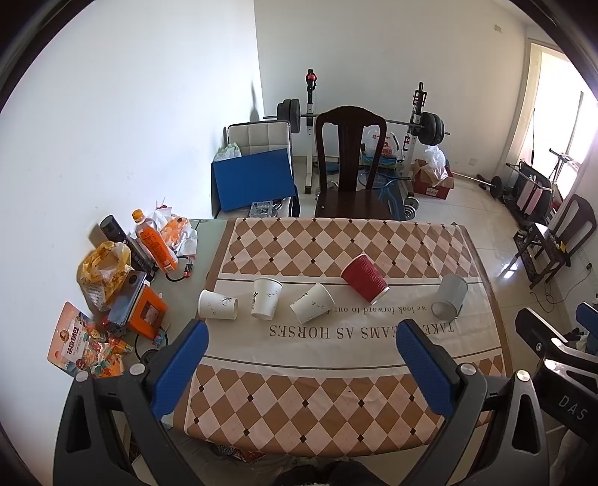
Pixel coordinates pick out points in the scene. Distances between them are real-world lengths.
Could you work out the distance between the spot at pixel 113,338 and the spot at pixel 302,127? About 2.435 m
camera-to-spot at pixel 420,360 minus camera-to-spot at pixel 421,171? About -1.904 m
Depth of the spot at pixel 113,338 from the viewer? About 0.453 m
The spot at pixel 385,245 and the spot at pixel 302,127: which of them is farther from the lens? The spot at pixel 302,127
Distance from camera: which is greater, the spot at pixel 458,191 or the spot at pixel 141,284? The spot at pixel 458,191
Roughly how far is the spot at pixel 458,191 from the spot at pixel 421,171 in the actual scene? About 0.741 m
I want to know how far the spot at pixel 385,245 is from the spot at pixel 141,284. About 0.731 m
